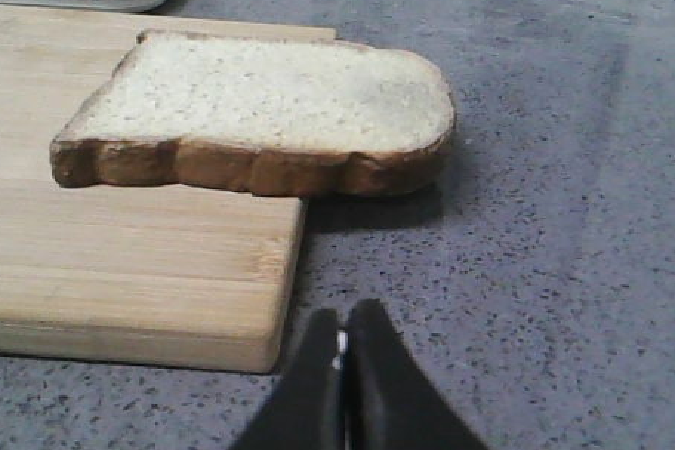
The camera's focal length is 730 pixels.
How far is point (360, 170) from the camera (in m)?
0.249
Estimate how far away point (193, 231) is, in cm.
23.0
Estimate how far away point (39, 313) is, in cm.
19.6
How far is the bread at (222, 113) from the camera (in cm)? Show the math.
Physical size ≈ 13.6 cm
Edge pixels: (81, 107), (455, 124)
Size in the image = √((455 − 81)² + (124 − 107)²) = 374 px
Distance = focal length × physical size ÷ size in the image = 730 × 13.6 ÷ 374 = 26.5 cm
